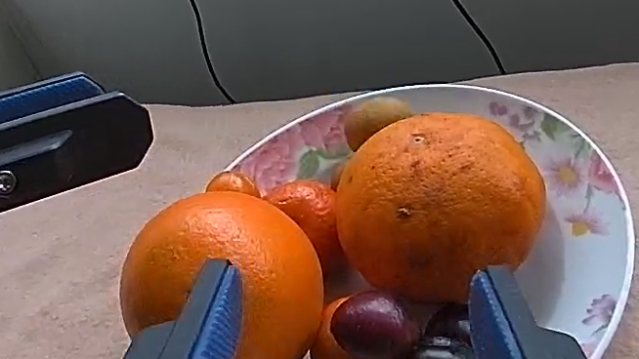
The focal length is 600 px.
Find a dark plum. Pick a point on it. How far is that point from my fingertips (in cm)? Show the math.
Where the fingertips would meet: at (355, 291), depth ~ 12.9 cm
Dark plum: at (371, 326), depth ~ 16.2 cm
Ahead = object depth - fingertip depth = 16.2 - 12.9 = 3.3 cm
Right of the fingertips ~ 0.5 cm
Down from the fingertips ~ 2.0 cm
Distance = sqrt(ahead**2 + right**2 + down**2) = sqrt(3.3**2 + 0.5**2 + 2.0**2) = 3.9 cm
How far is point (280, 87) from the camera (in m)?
0.531
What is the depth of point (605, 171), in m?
0.204
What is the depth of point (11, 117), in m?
0.151
